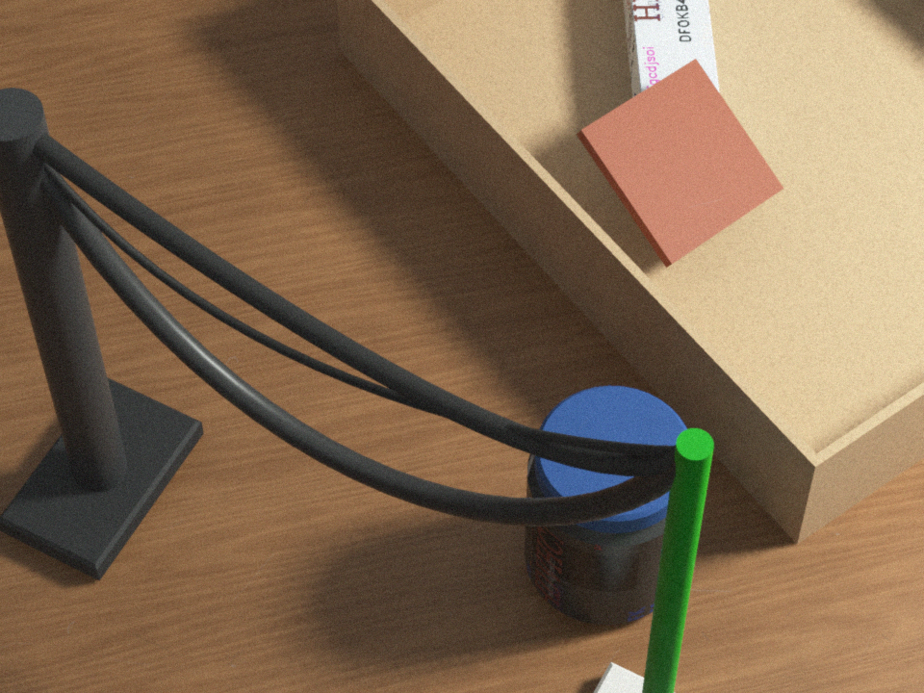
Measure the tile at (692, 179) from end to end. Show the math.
Real span ≈ 8.3 cm
Opposite edges: (636, 96), (725, 228)
Span in pixels = √((725 − 636)² + (228 − 96)²) = 159 px
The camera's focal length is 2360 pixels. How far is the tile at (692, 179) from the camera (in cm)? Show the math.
Distance = focal length × real span ÷ span in pixels = 2360 × 8.3 ÷ 159 = 123.2 cm
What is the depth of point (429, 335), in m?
1.243
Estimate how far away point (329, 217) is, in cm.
128.7
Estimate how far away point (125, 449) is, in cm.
118.7
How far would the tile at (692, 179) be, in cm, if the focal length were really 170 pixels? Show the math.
Distance = focal length × real span ÷ span in pixels = 170 × 8.3 ÷ 159 = 8.9 cm
